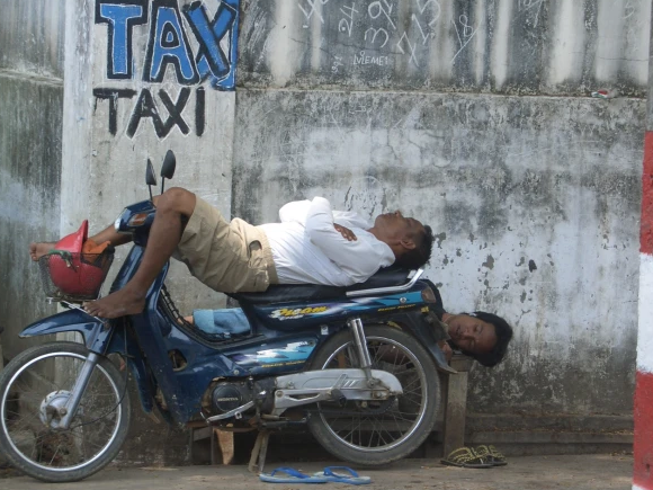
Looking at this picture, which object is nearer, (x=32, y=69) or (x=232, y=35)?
(x=232, y=35)

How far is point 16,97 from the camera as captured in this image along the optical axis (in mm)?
14897

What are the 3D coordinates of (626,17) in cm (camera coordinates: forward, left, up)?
(1335, -165, 125)

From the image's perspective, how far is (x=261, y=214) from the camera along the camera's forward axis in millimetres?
12870

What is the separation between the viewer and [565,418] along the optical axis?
1357 centimetres

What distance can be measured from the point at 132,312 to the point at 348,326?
1.27 metres

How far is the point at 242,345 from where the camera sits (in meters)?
12.0

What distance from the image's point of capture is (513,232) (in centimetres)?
1338

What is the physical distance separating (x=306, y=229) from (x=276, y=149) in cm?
122

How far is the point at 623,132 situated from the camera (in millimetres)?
13479

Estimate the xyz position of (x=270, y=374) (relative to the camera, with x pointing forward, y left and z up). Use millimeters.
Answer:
(11941, 275, -638)

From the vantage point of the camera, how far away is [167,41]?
40.6 feet

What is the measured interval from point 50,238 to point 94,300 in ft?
7.53

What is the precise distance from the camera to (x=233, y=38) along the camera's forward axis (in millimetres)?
12558

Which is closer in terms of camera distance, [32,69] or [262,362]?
[262,362]

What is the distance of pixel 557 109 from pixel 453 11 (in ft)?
2.69

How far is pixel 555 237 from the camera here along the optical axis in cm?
1345

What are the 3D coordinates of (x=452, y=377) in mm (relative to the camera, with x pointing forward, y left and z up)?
(12777, -662, -701)

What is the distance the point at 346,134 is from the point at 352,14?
64cm

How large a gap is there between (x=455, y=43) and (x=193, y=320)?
2.19 metres

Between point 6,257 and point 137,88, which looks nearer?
point 137,88
